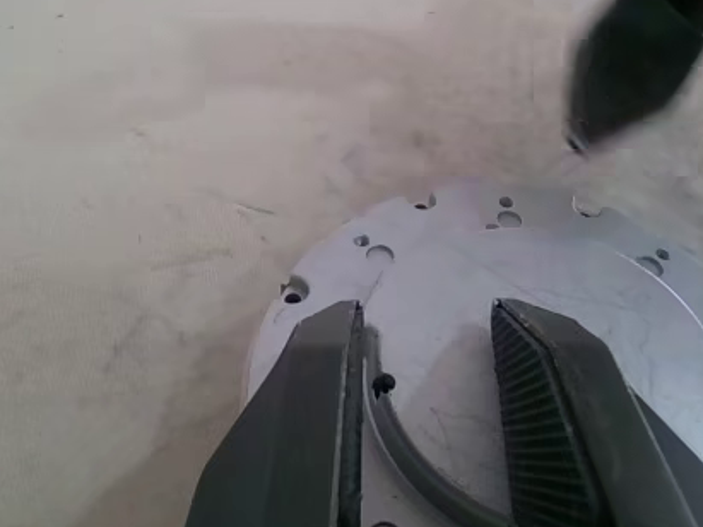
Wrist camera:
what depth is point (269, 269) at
16.2 centimeters.
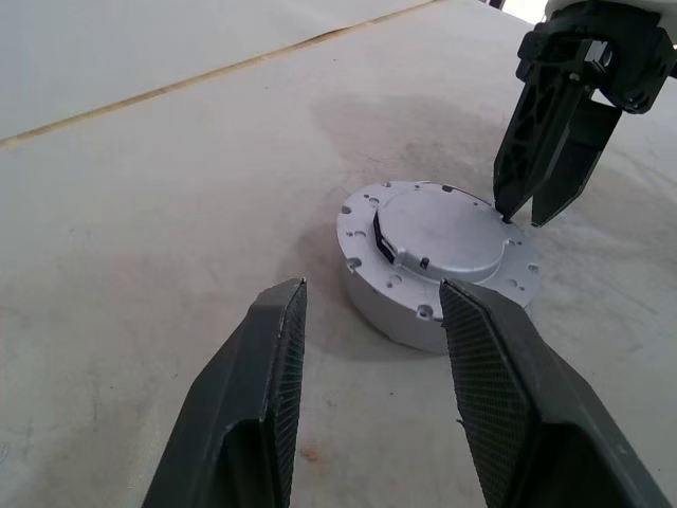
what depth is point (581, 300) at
23.5 centimeters.
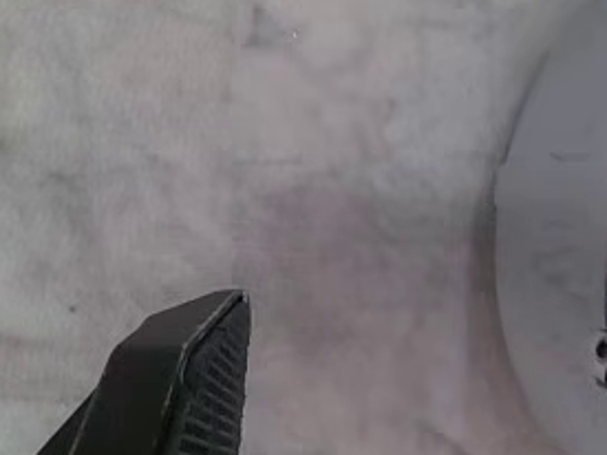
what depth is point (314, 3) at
12.2 centimeters.
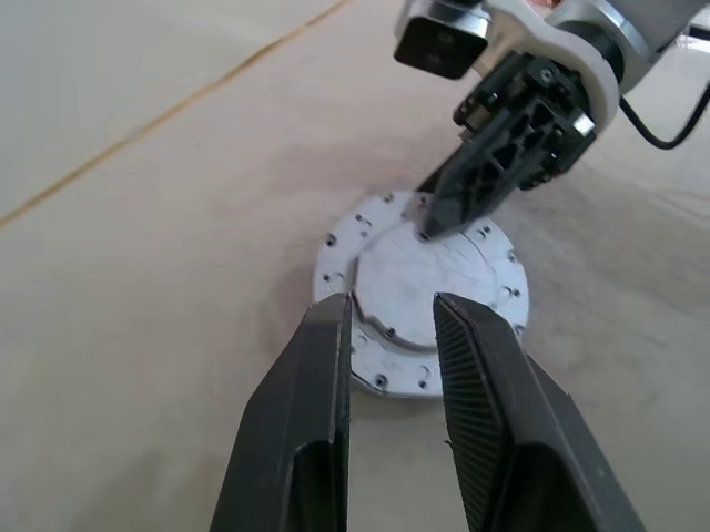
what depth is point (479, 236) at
20.5 centimeters.
